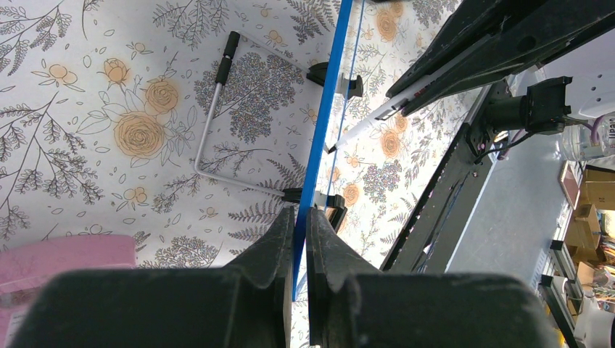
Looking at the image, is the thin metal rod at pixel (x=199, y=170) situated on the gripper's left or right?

left

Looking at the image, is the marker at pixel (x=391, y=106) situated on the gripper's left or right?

right

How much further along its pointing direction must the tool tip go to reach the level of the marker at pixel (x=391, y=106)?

8.8 cm

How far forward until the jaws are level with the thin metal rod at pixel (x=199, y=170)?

11.5 cm

